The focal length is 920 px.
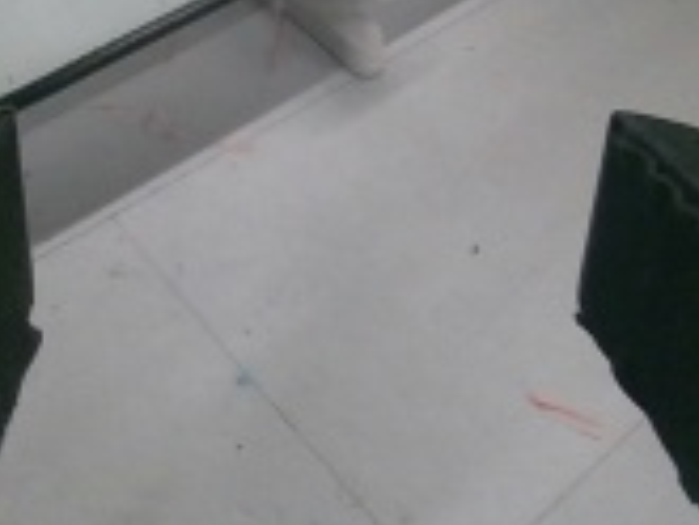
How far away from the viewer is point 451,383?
6.65 inches

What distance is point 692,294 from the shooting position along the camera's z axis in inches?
3.66

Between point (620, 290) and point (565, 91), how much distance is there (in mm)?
120

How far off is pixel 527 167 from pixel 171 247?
7.8 cm

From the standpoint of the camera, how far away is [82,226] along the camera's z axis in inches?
6.84

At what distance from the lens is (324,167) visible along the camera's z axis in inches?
7.55

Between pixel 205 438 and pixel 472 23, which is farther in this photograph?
pixel 472 23

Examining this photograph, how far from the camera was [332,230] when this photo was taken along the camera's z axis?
183mm

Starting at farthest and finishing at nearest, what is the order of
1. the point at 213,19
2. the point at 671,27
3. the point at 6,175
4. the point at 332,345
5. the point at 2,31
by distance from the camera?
the point at 671,27, the point at 213,19, the point at 332,345, the point at 2,31, the point at 6,175

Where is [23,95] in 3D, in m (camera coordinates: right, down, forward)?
(-0.055, -0.028, 0.151)

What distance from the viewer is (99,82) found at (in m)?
0.195

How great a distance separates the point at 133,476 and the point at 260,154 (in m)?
0.073

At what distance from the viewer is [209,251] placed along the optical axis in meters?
0.175

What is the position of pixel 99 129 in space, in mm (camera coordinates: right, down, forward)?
(-53, -28, 188)

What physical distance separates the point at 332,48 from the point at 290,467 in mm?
98

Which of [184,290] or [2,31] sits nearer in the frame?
[2,31]

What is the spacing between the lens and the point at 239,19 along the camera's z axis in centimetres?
21.2

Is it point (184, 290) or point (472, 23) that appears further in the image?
point (472, 23)

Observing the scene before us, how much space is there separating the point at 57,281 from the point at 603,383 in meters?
0.103

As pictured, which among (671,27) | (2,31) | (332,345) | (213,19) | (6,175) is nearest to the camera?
(6,175)

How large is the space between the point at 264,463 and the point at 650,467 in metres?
0.068

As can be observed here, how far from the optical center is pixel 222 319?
0.168 m

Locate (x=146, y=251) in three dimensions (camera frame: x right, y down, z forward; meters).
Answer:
(-0.039, -0.002, 0.173)
